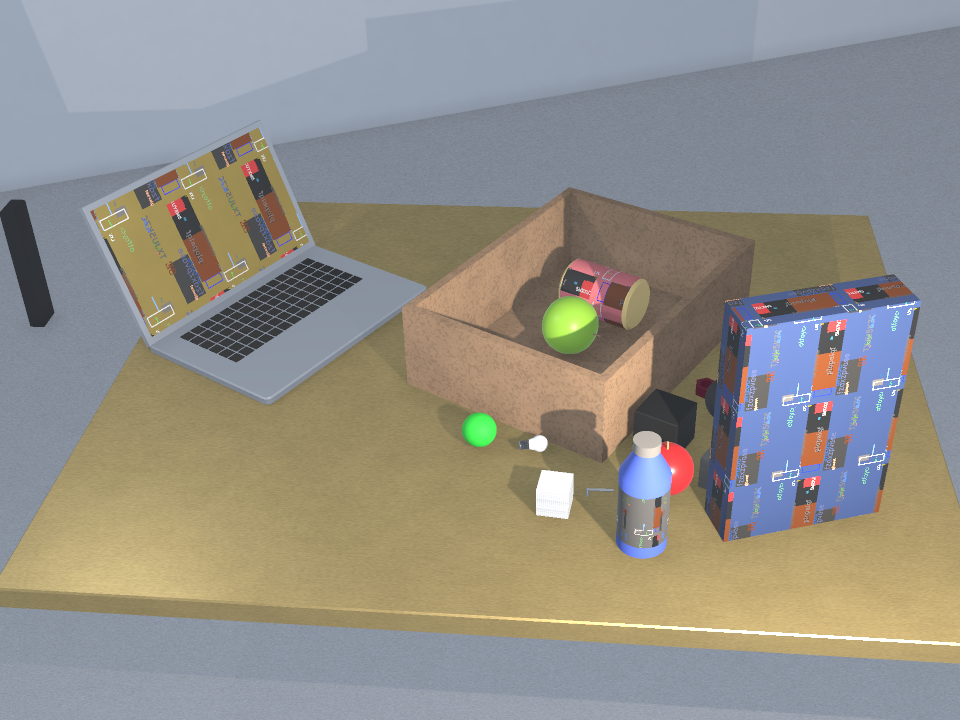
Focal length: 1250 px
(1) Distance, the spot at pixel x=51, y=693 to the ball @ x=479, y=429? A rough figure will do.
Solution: About 1.0 meters apart.
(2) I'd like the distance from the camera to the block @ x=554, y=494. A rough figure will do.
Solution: The camera is 1.4 meters from the block @ x=554, y=494.
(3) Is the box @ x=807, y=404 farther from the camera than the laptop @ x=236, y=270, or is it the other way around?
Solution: The laptop is the farther one.
